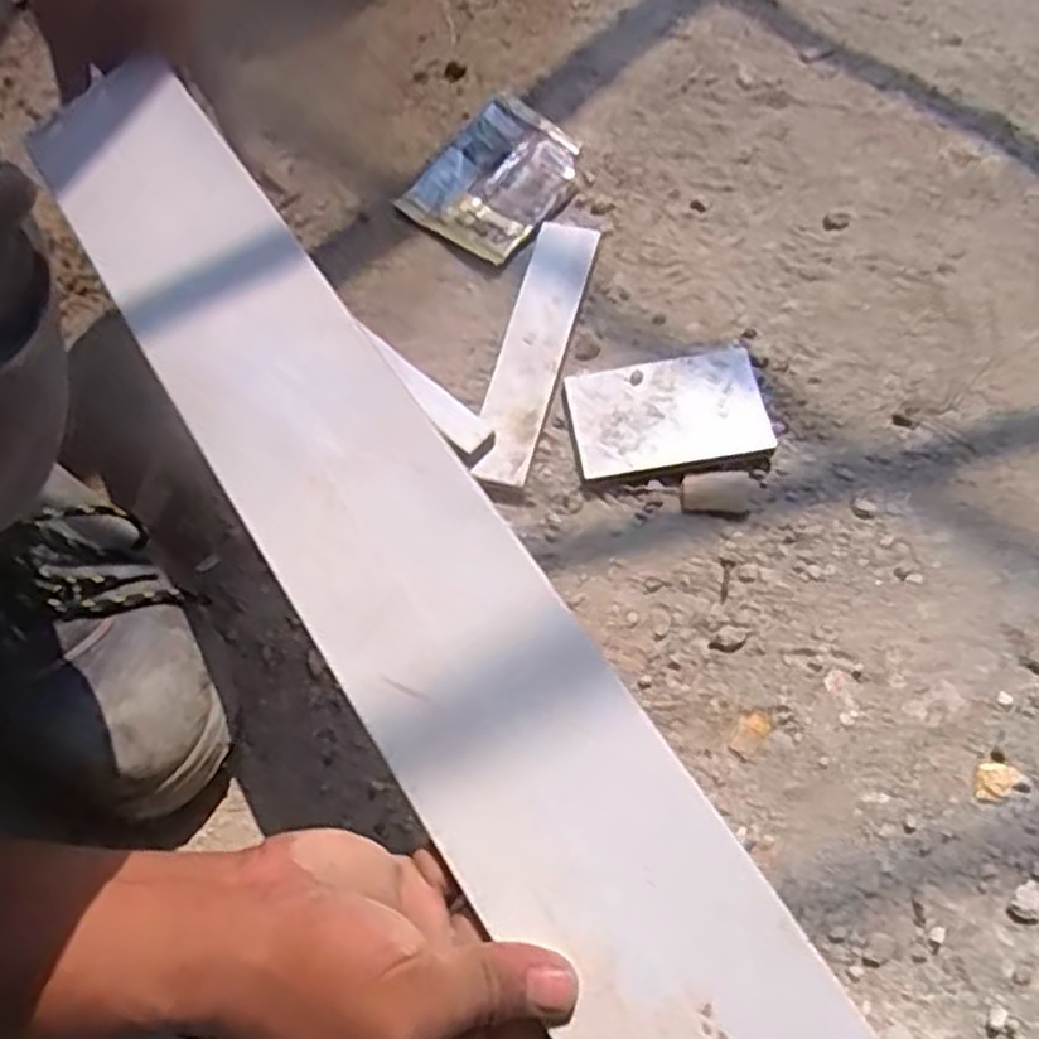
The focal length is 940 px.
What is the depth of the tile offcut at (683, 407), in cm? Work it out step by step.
Edges: (571, 434), (764, 400)
Real size: about 11.3 cm
Size in the image = sqrt((764 - 571)^2 + (434 - 400)^2) = 196 px
Distance from the camera = focal length * real size / size in the image = 940 * 11.3 / 196 = 54.2 cm
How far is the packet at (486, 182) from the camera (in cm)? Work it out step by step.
Edges: (550, 122), (441, 241)
Real size: about 10.6 cm
Size in the image = sqrt((550 - 441)^2 + (241 - 122)^2) = 161 px
Distance from the camera = focal length * real size / size in the image = 940 * 10.6 / 161 = 61.9 cm
